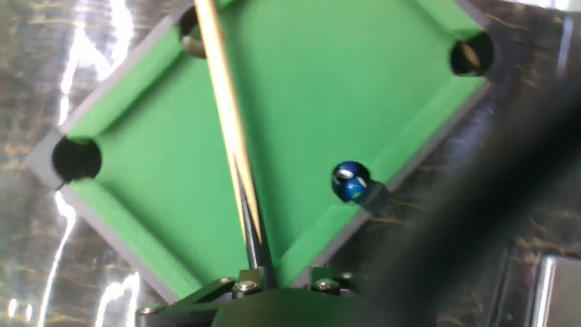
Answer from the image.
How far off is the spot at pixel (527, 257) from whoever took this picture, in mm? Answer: It's roughly 366 mm from the lens.
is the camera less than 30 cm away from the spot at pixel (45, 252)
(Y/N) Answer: N
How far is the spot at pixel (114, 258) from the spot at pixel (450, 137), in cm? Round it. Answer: It's about 32 cm.
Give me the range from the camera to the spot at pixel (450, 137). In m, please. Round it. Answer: Estimated at 0.37 m.
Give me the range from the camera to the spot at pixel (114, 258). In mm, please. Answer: I'd say 375 mm.
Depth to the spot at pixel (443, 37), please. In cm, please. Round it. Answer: That's 33 cm.
